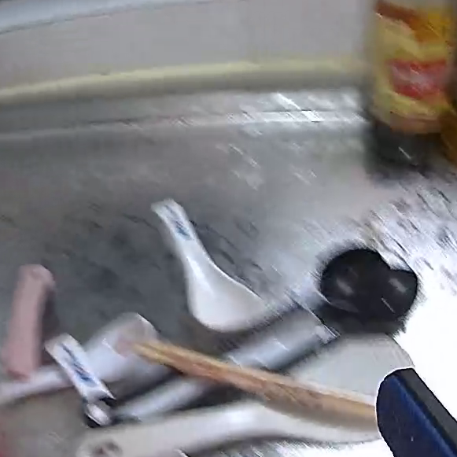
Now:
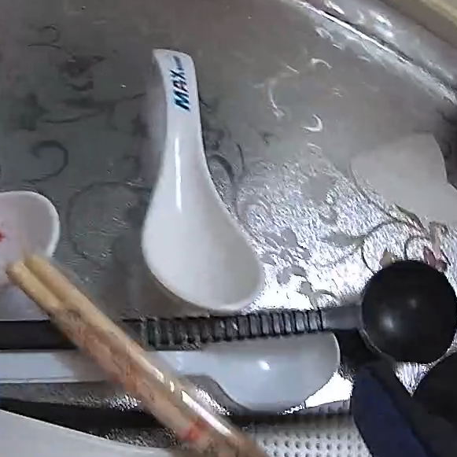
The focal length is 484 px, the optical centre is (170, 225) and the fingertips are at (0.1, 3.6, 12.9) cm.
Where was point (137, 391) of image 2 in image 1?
[225, 380]
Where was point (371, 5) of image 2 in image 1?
[271, 93]
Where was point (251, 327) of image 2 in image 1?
[262, 327]
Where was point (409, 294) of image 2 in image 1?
[347, 267]
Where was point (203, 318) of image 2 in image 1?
[238, 335]
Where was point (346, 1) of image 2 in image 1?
[255, 100]
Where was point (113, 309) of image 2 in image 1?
[195, 349]
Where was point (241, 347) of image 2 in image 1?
[266, 340]
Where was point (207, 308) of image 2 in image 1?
[237, 330]
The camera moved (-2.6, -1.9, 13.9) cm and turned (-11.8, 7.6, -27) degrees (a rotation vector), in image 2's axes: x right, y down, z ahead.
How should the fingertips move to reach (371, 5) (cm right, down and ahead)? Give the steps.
In image 1: (271, 93)
Lens distortion: too large to triangulate
Depth by eye ≈ 27.2 cm
Right of the camera ≈ 13.1 cm
Down from the camera ≈ -14.3 cm
Offset = (right, down, depth) - fingertips = (13.1, -14.3, 27.2) - (0.1, 3.6, 12.9) = (13.0, -17.9, 14.3) cm
Between the fingers? no
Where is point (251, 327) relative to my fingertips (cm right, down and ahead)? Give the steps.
In image 1: (262, 327)
Lens distortion: small
Corrected for the turn = (262, 327) rotated by (11.8, -7.6, 27) degrees = (166, 243)
Disparity in x = 166 - 251 = -85 px
Pixels from centre = 166 - 170 = -4 px
Depth = (focal length · move right - pixels from centre · move ahead) / disparity = (484 · (-2.6) - (-4) · 13.9) / (-85) = (-1258.4 - (-55.6)) / (-85) = -1202.8 / (-85) = 14.2 cm
Right of the camera = (x - centre x) · depth / focal length = (251 - 170) · 14.2 / 484 = 2.4 cm
Down from the camera = (y - centre y) · depth / focal length = (327 - 225) · 14.2 / 484 = 3.0 cm
Offset = (right, down, depth) - fingertips = (2.4, 3.0, 14.2) - (0.1, 3.6, 12.9) = (2.3, -0.6, 1.3) cm
Between the fingers? maybe
